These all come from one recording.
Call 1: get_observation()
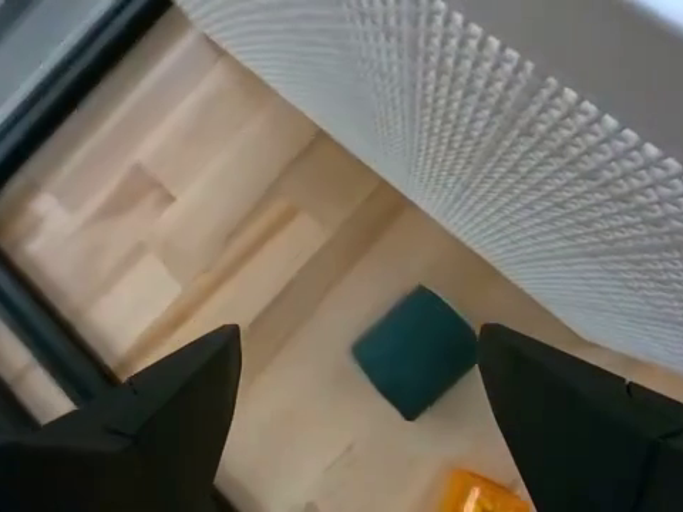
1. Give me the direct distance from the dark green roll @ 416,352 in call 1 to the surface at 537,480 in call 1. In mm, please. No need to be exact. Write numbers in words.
one hundred thirty-eight millimetres
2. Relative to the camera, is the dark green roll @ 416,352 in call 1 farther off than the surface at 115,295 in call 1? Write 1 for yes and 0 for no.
0
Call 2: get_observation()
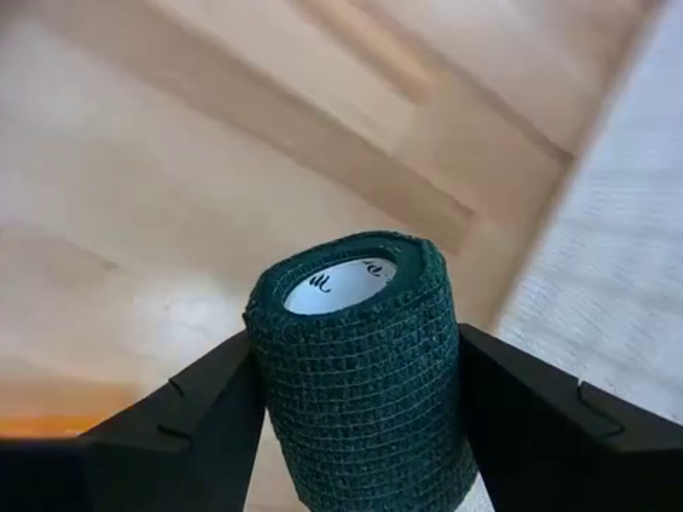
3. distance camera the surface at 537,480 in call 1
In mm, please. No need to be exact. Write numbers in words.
eighty-four millimetres
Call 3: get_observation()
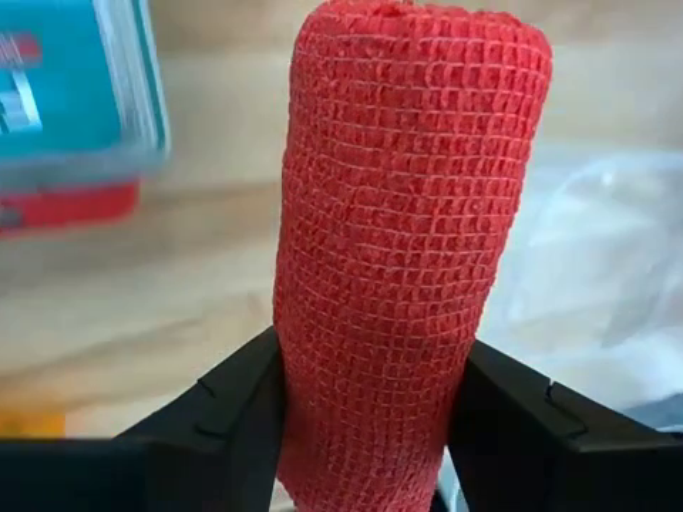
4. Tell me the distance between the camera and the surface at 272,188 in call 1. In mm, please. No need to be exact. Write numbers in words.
two hundred seventy-four millimetres
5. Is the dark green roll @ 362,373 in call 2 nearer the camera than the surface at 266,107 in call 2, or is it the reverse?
the dark green roll @ 362,373 in call 2
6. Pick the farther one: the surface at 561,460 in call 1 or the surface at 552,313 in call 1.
the surface at 552,313 in call 1
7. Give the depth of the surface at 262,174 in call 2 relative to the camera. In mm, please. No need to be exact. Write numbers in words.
one hundred eighty millimetres
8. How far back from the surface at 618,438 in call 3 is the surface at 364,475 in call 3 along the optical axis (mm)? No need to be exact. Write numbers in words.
twenty-seven millimetres
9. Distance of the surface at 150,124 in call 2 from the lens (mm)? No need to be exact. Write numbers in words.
one hundred sixty-three millimetres
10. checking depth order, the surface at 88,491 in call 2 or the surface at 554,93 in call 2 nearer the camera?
the surface at 88,491 in call 2
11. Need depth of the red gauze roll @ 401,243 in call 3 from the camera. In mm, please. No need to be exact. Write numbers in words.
sixty-nine millimetres
